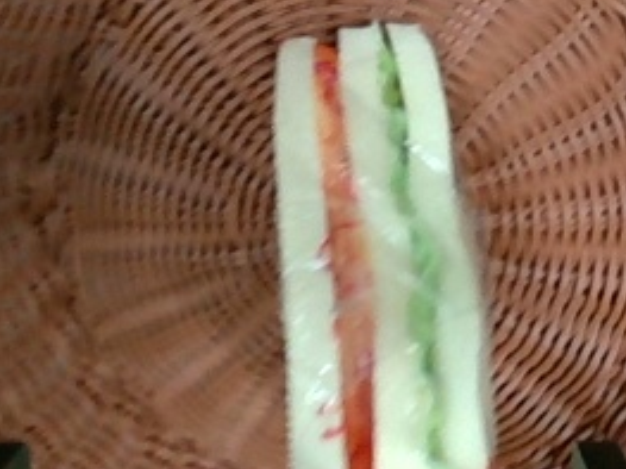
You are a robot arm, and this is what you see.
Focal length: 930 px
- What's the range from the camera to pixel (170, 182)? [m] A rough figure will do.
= 0.32
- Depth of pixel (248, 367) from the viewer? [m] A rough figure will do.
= 0.34
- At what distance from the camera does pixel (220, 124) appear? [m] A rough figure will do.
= 0.31
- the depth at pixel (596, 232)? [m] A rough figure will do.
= 0.30
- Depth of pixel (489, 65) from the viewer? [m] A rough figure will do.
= 0.29
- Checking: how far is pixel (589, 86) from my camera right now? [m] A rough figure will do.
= 0.28
